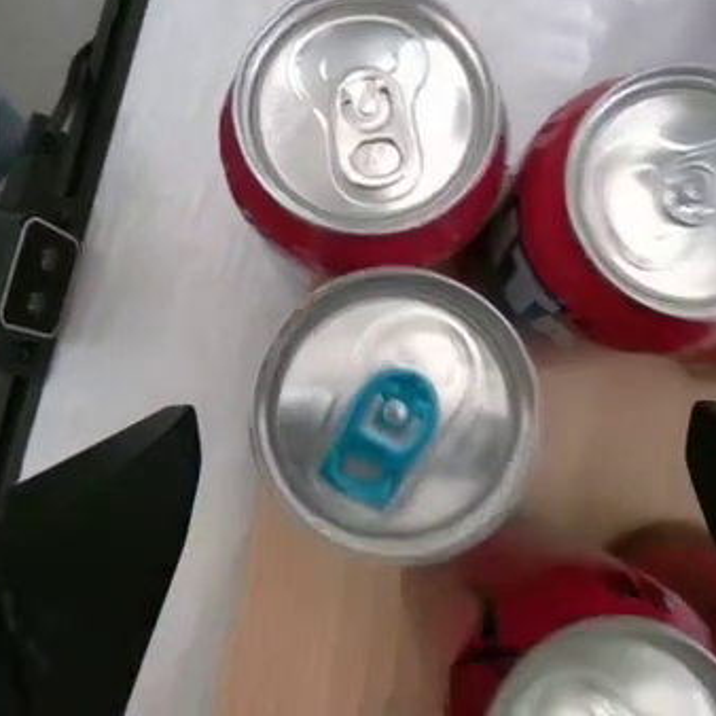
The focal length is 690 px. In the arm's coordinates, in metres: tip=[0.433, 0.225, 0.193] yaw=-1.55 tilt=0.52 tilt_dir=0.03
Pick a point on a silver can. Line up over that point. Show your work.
Silver can: pixel (397, 422)
Going straight down, the gripper lands at: (434, 450)
Gap right in the image ≈ -0.007 m
Gap up in the image ≈ 0.005 m
Image right, in the arm's axes = (cos(yaw), sin(yaw)) = (cos(-1.55), sin(-1.55)) = (0.021, -1.000)
Image up, in the arm's axes = (-sin(yaw), cos(yaw)) = (1.000, 0.021)
Move = gap right × image right + gap up × image up = -0.007 × (0.021, -1.000) + 0.005 × (1.000, 0.021) = (0.005, 0.007) m
Goal = tip + move = (0.433, 0.225) + (0.005, 0.007) = (0.438, 0.232) m
Length of the move = √(0.005² + 0.007²) = 0.009 m
Lined up already (within 0.02 m)? 0.009 < 0.02, so yes
